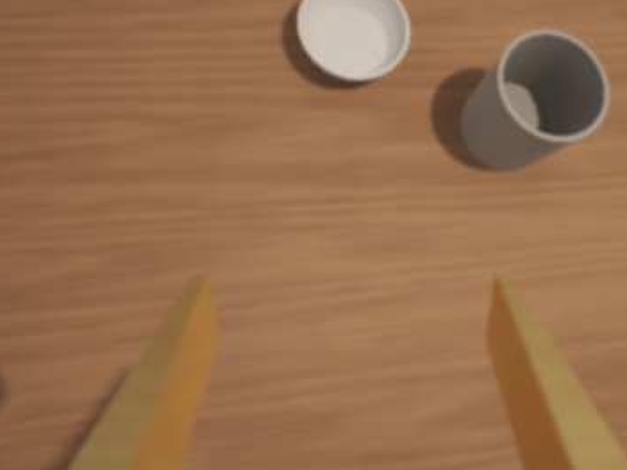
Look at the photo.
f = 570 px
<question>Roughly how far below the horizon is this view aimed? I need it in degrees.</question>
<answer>78°</answer>
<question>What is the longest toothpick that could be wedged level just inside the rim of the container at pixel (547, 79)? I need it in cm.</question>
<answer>5.9 centimetres</answer>
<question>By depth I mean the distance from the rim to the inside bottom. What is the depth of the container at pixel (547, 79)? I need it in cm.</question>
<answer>5.4 centimetres</answer>
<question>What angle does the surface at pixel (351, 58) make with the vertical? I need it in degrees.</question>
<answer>90°</answer>
